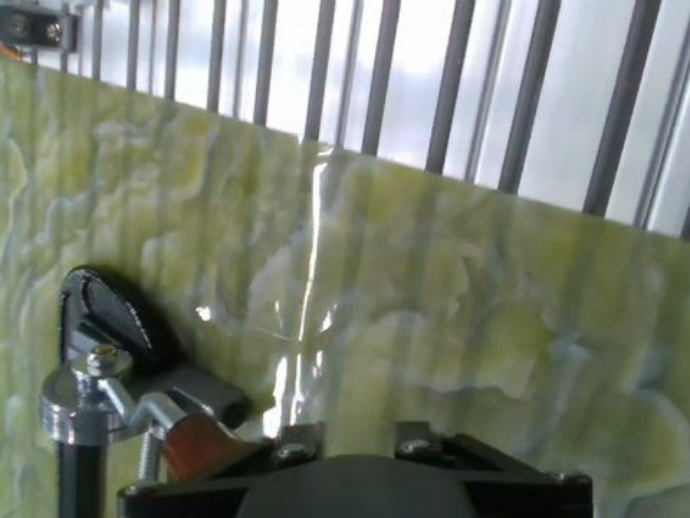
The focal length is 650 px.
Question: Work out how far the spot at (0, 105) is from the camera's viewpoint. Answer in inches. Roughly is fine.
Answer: Roughly 22 in.

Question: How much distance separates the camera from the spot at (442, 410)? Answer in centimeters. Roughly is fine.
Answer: Depth: 34 cm.

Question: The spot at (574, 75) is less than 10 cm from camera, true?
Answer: no

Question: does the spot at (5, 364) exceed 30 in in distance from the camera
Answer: no

